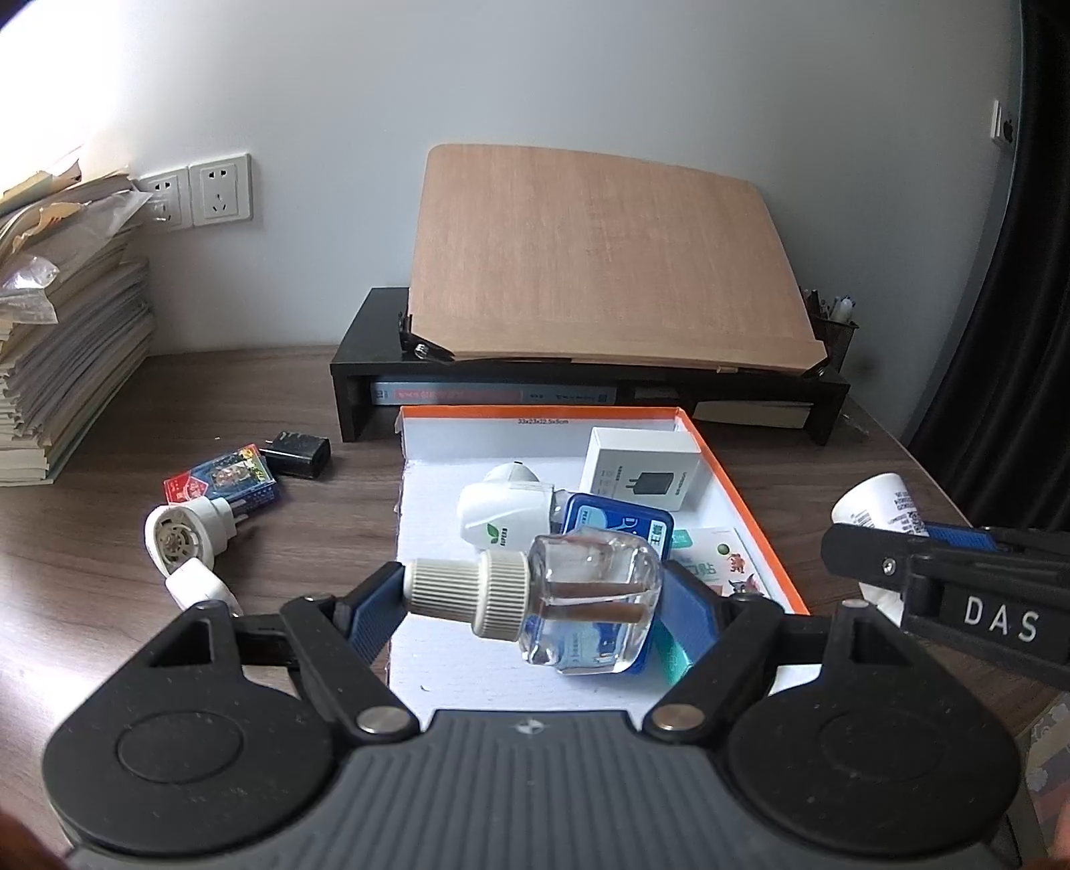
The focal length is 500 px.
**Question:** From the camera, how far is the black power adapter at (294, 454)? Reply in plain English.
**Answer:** About 36.2 cm.

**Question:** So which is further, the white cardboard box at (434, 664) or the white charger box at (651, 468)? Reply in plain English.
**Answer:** The white charger box, it's more distant.

